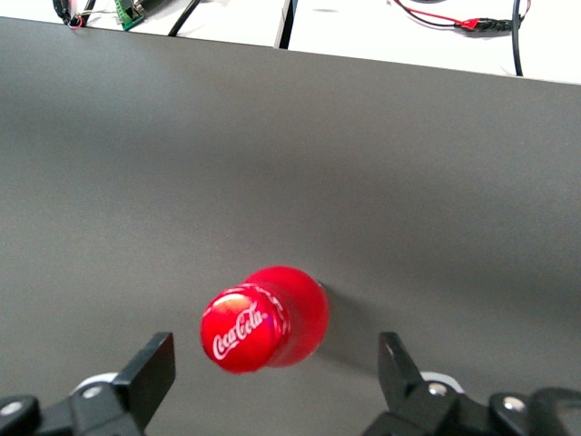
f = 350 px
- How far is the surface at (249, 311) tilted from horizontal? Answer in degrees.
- 18°
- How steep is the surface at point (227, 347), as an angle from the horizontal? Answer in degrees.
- 13°
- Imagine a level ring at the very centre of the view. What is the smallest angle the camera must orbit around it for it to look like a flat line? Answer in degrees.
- 76°
